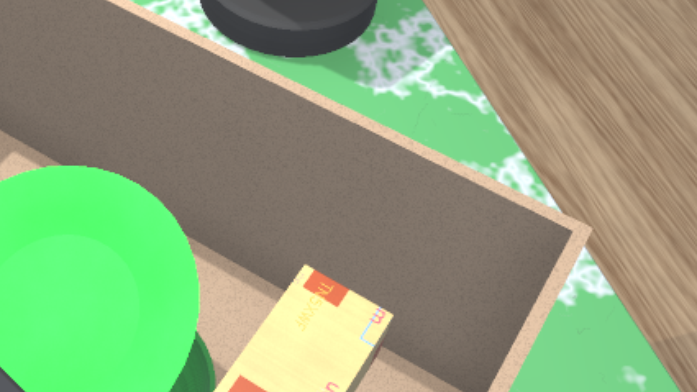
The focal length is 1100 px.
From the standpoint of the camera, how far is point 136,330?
1.815 ft

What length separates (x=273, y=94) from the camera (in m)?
0.544

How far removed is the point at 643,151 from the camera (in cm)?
171.7

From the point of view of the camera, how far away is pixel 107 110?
0.627 metres

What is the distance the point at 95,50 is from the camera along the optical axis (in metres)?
0.592

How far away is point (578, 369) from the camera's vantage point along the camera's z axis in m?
0.666

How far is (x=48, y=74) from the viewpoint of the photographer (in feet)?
2.075

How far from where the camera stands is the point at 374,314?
21.52 inches

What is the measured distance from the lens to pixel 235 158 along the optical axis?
59.7cm
